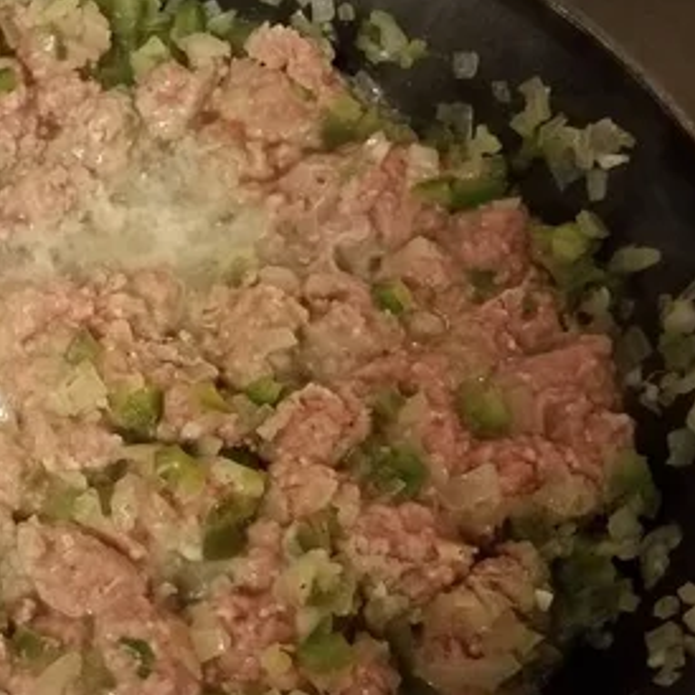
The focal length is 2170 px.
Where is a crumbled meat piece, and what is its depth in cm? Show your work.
Position in the image: (79, 571)
Endpoints: (19, 539), (143, 607)
Span in pixels = sqrt((143 - 19)^2 + (607 - 539)^2) = 141 px
Actual span: about 3.0 cm
Depth = focal length * actual span / span in pixels = 2170 * 3.0 / 141 = 46.2 cm
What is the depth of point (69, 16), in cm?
51.7
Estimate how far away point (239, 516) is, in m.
0.462
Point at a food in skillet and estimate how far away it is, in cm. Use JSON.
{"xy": [130, 450], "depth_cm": 46.9}
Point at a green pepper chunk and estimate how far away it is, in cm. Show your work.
Position in the image: (467, 186)
Endpoints: (417, 194), (506, 176)
Span in pixels = sqrt((506 - 417)^2 + (194 - 176)^2) = 91 px
Actual span: about 2.1 cm
Depth = focal length * actual span / span in pixels = 2170 * 2.1 / 91 = 50.1 cm
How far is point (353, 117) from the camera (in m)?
0.515
